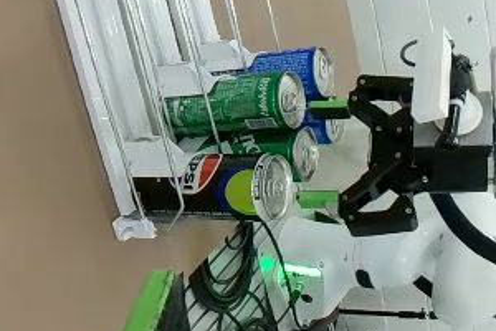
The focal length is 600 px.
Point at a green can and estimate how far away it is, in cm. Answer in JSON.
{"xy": [267, 101], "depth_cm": 50.8}
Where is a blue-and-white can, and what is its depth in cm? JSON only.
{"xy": [311, 62], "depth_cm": 57.5}
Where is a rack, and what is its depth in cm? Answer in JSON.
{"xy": [146, 43], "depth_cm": 55.5}
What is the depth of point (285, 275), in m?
1.015
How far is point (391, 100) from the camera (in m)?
0.540
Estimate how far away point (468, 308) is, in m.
0.855
